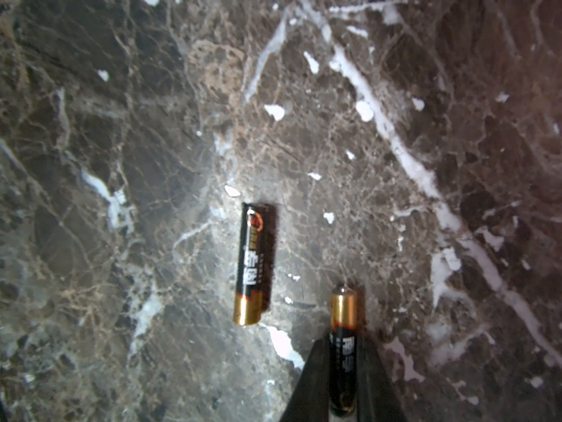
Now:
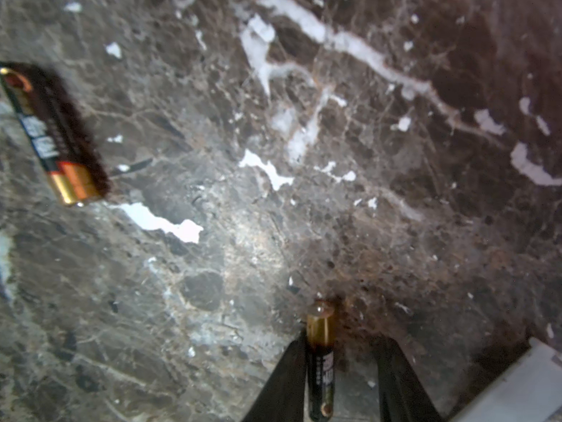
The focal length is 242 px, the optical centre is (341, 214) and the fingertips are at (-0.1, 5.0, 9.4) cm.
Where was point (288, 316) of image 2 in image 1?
out of view
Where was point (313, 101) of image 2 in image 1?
[468, 329]
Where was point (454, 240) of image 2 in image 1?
out of view
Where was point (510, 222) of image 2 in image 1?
out of view
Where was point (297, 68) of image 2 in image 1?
[466, 299]
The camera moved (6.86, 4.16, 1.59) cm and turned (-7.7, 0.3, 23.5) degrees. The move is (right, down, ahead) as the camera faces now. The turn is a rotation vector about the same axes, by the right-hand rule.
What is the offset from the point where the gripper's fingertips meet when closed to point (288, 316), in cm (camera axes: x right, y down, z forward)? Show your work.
Match in image 1: out of view, so can't triangulate
Depth ≈ 9.6 cm
Right of the camera ≈ -2.1 cm
Down from the camera ≈ 3.8 cm
From the fingertips = (right, down, depth) - fingertips = (-2.1, 3.8, 9.6) - (-0.1, 5.0, 9.4) = (-2.0, -1.2, 0.2) cm
Between the fingers? maybe
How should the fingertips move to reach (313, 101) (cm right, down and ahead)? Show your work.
Match in image 1: (468, 329)
Lens distortion: small
Corrected for the turn = (468, 329) rotated by (7.7, -0.3, -23.5) degrees = (489, 236)
Shift in x = 489 - 313 = 176 px
Pixels from centre = 489 - 341 = 148 px
Depth = (focal length * move right - pixels from centre * move ahead) / shift = (242 * 6.86 - 148 * 1.59) / 176 = (1660.12 - 235.32) / 176 = 1424.8 / 176 = 8.1 cm
Right of the camera ≈ -0.9 cm
Down from the camera ≈ -3.5 cm
From the fingertips = (right, down, depth) - fingertips = (-0.9, -3.5, 8.1) - (-0.1, 5.0, 9.4) = (-0.8, -8.5, -1.3) cm
Between the fingers? no
